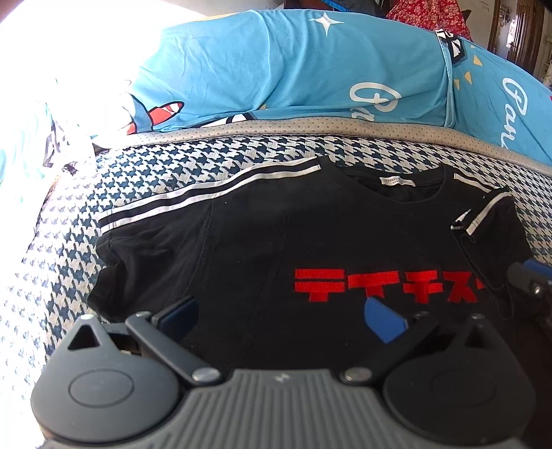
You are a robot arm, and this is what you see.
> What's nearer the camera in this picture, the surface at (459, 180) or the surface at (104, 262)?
surface at (104, 262)
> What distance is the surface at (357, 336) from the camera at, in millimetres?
173
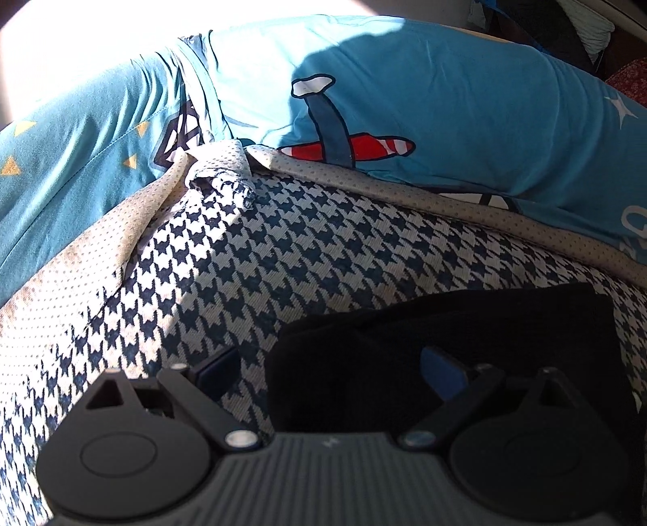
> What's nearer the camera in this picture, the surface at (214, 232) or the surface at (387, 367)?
surface at (387, 367)
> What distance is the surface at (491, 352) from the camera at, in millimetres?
151
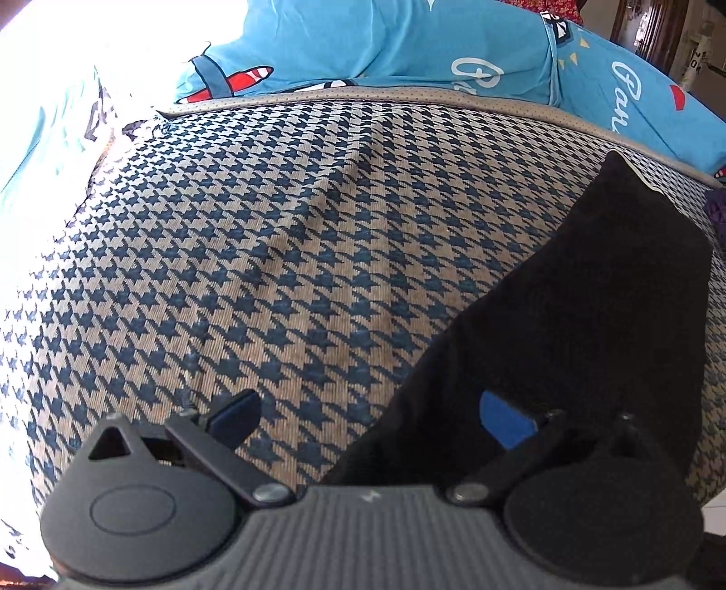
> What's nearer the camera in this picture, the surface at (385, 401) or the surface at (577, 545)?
surface at (577, 545)
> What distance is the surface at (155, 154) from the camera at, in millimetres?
291
